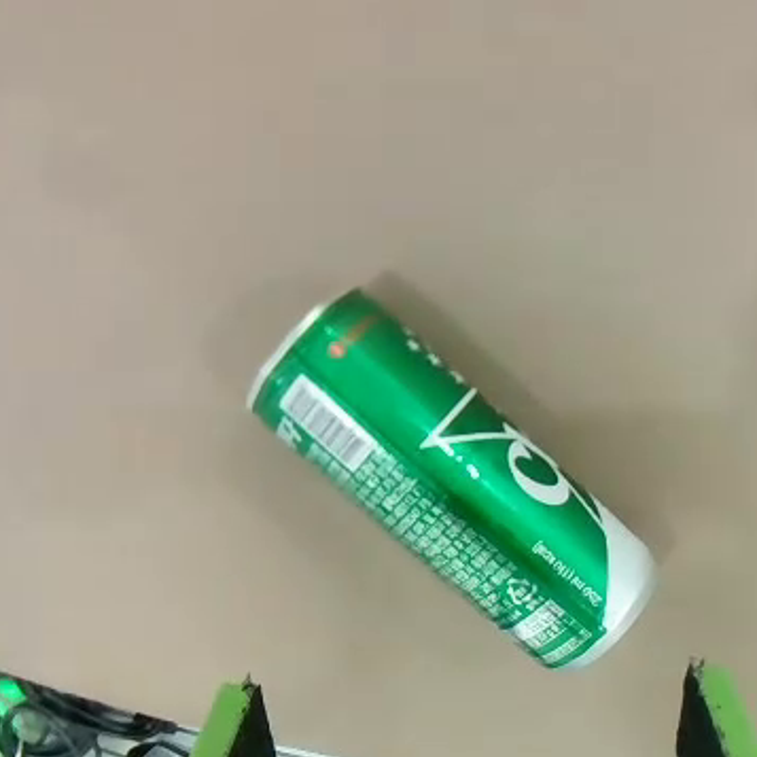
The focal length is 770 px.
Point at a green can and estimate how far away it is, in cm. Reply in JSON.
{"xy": [353, 391], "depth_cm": 22.3}
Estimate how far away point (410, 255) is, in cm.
25.2
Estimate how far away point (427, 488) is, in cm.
22.4
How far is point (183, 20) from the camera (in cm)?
24.1
